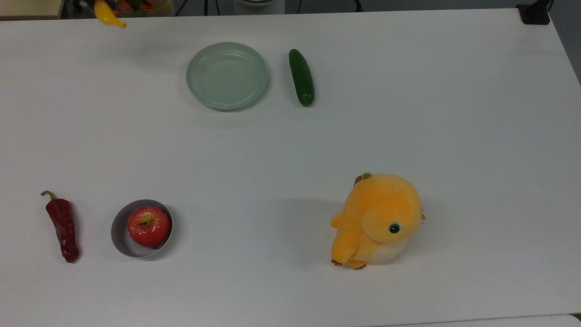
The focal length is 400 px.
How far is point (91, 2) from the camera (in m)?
0.766
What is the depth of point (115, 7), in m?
0.783
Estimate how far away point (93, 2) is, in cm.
77.0
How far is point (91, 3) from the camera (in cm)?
76.7
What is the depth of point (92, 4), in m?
0.769
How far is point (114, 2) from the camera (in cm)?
77.9
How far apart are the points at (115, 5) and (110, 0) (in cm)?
1.5
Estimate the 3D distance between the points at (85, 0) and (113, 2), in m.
0.048
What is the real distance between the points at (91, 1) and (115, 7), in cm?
4.1
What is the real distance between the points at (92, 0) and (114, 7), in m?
0.040
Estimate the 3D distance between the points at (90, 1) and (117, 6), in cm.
4.8
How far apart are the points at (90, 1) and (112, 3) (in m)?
0.038
